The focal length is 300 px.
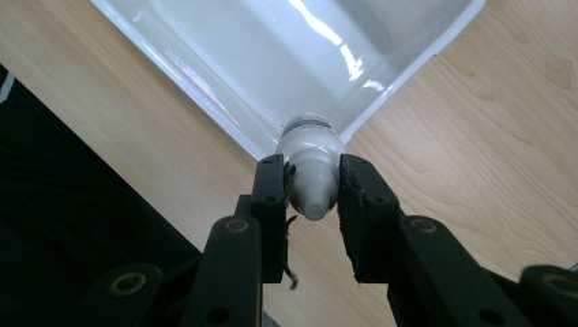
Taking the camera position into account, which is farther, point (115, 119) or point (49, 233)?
point (49, 233)

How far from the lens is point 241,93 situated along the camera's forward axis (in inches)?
12.29

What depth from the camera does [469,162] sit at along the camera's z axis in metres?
0.319

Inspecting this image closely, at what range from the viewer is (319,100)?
0.311 meters

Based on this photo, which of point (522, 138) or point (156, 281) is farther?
point (522, 138)

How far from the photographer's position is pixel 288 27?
11.79 inches

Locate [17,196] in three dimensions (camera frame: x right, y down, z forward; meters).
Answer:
(-0.368, 0.046, 0.399)

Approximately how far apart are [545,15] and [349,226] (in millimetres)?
351

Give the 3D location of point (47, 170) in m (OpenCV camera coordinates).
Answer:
(-0.351, 0.011, 0.428)

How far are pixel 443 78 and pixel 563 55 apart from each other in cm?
11.9

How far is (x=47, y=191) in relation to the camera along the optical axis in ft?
1.383

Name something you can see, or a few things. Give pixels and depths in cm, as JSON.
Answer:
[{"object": "small white bottle", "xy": [310, 160], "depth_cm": 10.7}]

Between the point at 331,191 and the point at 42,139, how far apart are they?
487 mm

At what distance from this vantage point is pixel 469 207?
328 mm

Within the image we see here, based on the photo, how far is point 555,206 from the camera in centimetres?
32.5

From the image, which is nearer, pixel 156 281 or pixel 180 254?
pixel 156 281

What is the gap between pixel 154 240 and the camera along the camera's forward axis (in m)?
0.451

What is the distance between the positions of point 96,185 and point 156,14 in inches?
11.57
